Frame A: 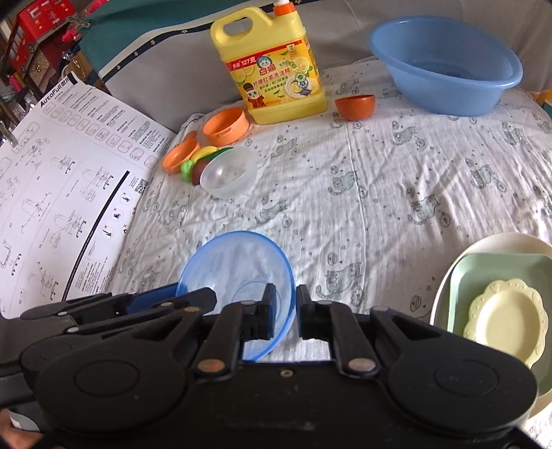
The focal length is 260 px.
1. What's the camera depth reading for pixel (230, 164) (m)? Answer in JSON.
{"value_m": 0.404}
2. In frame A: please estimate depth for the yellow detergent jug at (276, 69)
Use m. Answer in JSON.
{"value_m": 0.365}
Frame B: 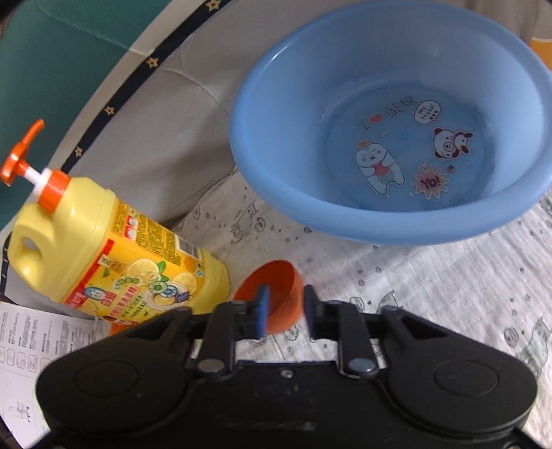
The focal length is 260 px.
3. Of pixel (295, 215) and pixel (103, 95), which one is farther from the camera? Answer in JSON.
{"value": "pixel (103, 95)"}
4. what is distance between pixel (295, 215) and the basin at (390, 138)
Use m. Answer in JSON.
{"value_m": 0.163}
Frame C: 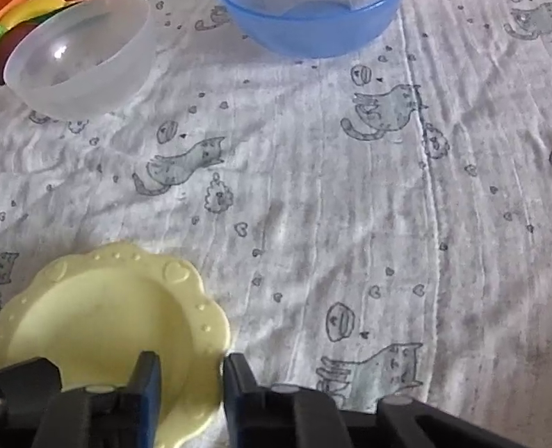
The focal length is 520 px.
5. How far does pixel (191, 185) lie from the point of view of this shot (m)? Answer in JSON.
{"value_m": 0.237}
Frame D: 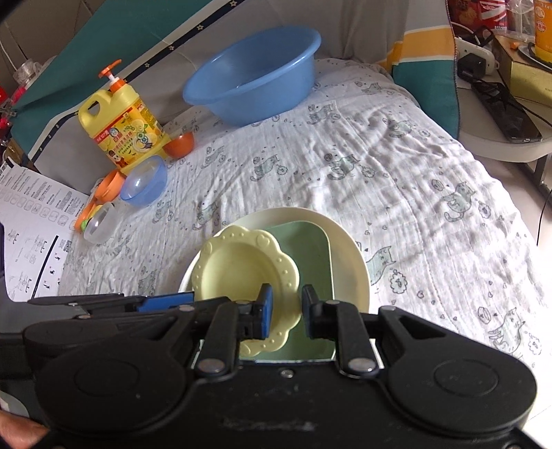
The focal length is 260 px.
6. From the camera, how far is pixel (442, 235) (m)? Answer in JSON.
{"value_m": 0.195}
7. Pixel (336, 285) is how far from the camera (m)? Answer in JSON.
{"value_m": 0.191}
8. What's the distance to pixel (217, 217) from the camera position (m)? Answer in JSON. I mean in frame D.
{"value_m": 0.322}
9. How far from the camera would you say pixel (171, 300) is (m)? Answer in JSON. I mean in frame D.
{"value_m": 0.181}
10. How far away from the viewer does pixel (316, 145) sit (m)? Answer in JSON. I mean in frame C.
{"value_m": 0.238}
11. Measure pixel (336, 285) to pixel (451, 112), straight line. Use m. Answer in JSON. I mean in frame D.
{"value_m": 0.345}
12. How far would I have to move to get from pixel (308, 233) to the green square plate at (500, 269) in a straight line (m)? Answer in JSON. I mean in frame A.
{"value_m": 0.223}
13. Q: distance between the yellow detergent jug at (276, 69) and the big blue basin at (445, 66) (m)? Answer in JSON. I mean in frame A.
{"value_m": 0.357}
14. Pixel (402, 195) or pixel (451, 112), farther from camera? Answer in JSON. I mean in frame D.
{"value": "pixel (451, 112)"}
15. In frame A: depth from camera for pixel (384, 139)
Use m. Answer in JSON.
{"value_m": 0.344}
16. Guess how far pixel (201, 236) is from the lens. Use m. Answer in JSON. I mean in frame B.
{"value_m": 0.296}
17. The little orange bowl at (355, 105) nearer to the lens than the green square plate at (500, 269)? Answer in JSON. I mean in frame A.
{"value": false}
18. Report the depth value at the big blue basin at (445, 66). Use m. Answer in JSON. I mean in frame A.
{"value_m": 0.377}
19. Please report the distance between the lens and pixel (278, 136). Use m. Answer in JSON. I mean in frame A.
{"value_m": 0.427}
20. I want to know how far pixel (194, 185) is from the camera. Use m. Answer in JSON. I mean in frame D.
{"value_m": 0.390}
